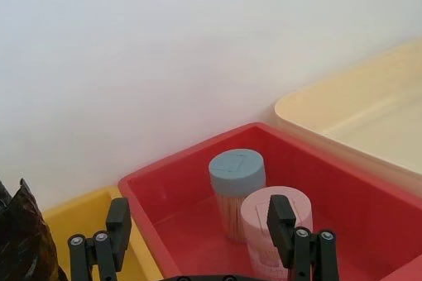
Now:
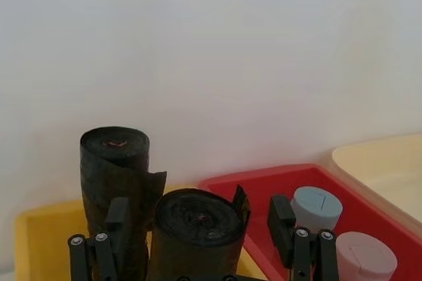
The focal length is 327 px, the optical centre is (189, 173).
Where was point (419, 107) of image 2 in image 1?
[372, 22]
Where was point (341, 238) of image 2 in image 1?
[248, 199]
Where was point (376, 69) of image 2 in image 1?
out of view
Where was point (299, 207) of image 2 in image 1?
[213, 176]
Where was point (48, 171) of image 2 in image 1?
out of view
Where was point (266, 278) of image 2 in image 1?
[158, 266]
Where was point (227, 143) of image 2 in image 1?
[135, 132]
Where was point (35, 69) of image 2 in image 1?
out of view
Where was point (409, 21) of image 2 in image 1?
out of view
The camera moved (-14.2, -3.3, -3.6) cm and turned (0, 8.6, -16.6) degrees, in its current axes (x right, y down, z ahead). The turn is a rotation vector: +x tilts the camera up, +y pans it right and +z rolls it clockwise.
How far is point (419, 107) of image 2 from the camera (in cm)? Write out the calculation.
In image 1: (372, 22)
Lens distortion: small
With the camera's turn undone = (372, 22) rotated by (0, -8.6, 16.6) degrees = (344, 81)
Parallax in x = 344 − 419 = -75 px
Pixels from centre = 344 − 189 = 155 px
Depth = (focal length × move right − pixels from centre × move ahead) / parallax = (327 × (-14.2) − 155 × (-3.6)) / (-75) = (-4643.4 − (-558)) / (-75) = -4085.4 / (-75) = 54.5 cm
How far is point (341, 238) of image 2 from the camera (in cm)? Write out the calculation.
In image 1: (248, 199)
Lens distortion: small
With the camera's turn undone = (248, 199) rotated by (0, -8.6, 16.6) degrees = (189, 207)
Parallax in x = 189 − 341 = -152 px
Pixels from centre = 189 − 189 = 0 px
Depth = (focal length × move right − pixels from centre × move ahead) / parallax = (327 × (-14.2) − 0 × (-3.6)) / (-152) = (-4643.4 − 0) / (-152) = -4643.4 / (-152) = 30.5 cm
